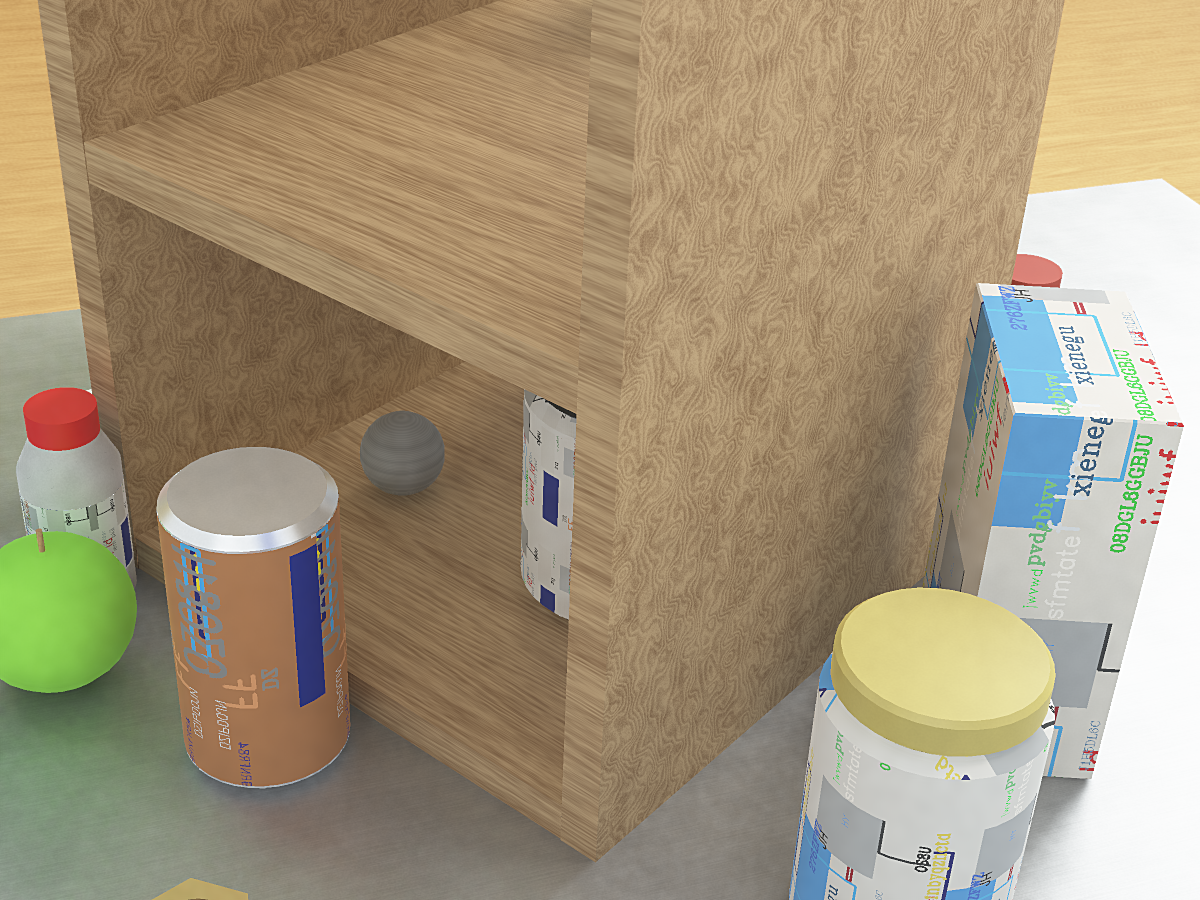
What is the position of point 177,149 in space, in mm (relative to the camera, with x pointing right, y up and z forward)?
(-165, 118, 685)

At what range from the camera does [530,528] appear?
742mm

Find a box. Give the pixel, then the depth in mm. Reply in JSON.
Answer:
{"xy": [1057, 486], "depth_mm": 632}

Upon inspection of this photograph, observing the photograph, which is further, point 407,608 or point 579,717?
point 407,608

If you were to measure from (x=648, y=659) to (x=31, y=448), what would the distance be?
28.8 cm

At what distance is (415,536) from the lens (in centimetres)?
80.0

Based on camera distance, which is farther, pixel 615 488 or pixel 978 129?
pixel 978 129

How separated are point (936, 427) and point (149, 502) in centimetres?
35.3

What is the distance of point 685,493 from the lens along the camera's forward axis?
0.605 m

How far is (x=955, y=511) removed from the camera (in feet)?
2.346

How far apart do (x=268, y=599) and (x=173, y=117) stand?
21.2 centimetres

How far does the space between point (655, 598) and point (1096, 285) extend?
0.563m

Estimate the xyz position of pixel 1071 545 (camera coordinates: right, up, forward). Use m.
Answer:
(0.174, -0.035, 0.646)

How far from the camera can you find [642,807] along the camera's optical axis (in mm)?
674

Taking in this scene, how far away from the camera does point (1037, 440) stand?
0.622 metres

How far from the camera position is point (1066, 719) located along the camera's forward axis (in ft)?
2.268

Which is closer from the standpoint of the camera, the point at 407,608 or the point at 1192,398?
the point at 407,608

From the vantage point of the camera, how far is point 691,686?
0.667 m

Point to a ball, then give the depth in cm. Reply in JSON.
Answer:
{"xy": [402, 453], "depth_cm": 80.2}
